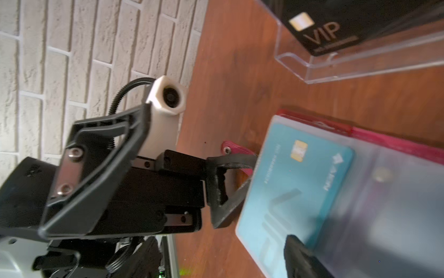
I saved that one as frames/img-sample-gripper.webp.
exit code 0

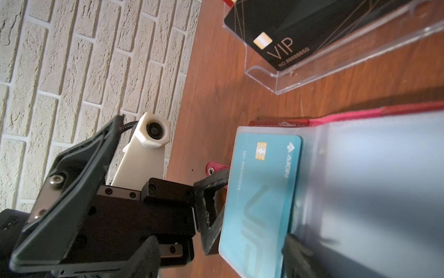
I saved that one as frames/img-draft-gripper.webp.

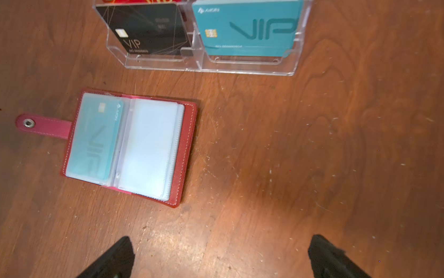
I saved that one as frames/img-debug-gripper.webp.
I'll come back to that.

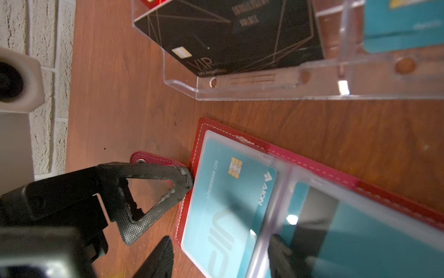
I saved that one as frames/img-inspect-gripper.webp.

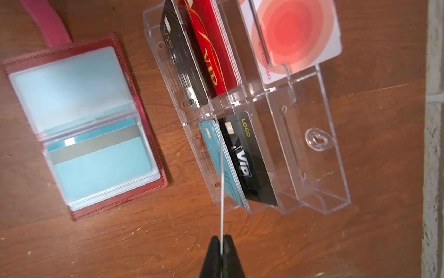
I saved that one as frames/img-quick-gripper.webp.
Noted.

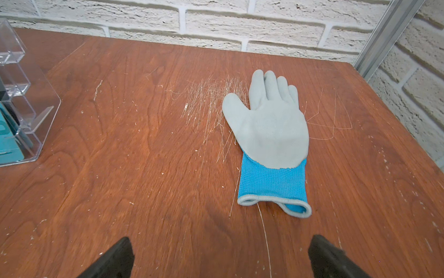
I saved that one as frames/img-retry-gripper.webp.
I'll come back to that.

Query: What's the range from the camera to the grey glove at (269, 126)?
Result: That's 238 mm.
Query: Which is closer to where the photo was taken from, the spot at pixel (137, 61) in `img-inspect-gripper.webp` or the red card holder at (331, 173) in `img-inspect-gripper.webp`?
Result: That's the red card holder at (331, 173) in `img-inspect-gripper.webp`.
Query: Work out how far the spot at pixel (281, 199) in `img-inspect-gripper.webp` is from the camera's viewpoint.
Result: 93 mm.
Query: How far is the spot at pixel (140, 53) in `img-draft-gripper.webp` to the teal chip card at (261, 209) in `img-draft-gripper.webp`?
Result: Best guess: 569 mm.
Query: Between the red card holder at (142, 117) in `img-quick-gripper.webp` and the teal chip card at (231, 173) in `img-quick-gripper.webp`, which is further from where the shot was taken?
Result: The farther one is the red card holder.
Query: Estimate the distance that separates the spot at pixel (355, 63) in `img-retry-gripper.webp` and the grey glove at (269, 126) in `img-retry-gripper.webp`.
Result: Looks like 363 mm.
